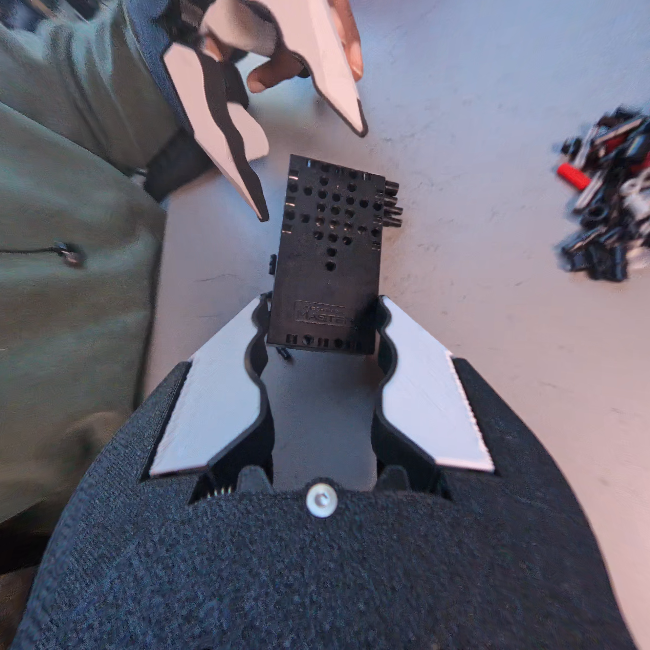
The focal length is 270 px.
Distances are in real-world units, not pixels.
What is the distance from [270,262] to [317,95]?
0.517 ft

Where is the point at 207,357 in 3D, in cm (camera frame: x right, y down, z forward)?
(-4.0, 1.1, 9.2)

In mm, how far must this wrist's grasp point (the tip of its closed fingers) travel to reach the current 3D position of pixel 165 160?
301

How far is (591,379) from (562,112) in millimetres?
138

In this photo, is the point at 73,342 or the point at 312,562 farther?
the point at 73,342

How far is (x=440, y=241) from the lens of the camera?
160 millimetres

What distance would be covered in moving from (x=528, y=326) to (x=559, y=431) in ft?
0.153

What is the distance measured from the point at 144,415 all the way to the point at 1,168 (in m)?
0.292

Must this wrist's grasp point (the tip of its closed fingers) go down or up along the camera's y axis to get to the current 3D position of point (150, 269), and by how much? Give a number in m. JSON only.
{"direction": "up", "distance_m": 0.045}

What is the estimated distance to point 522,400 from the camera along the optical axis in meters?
0.125

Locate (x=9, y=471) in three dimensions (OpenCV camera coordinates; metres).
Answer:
(-0.221, 0.102, 0.191)

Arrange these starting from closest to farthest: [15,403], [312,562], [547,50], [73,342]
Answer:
1. [312,562]
2. [547,50]
3. [15,403]
4. [73,342]

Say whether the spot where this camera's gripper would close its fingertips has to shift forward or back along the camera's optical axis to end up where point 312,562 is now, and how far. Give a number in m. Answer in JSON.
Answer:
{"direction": "back", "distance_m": 0.109}

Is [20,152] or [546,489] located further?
[20,152]

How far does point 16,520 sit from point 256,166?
451 mm

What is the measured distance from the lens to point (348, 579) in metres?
0.042

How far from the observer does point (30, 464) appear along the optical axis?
0.652 feet

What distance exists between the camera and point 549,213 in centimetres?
13.6

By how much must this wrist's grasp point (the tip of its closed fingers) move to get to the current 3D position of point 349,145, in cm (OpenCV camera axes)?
(1.9, -12.3, 5.7)

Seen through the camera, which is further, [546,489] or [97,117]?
[97,117]

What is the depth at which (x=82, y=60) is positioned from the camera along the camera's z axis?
0.871ft

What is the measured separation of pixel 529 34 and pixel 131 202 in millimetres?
357

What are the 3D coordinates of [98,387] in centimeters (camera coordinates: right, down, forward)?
(-18.9, 5.2, 22.7)

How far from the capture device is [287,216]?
14.5 cm

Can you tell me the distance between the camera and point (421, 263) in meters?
0.162

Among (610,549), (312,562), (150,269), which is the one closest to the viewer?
(312,562)

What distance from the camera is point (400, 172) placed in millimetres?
183
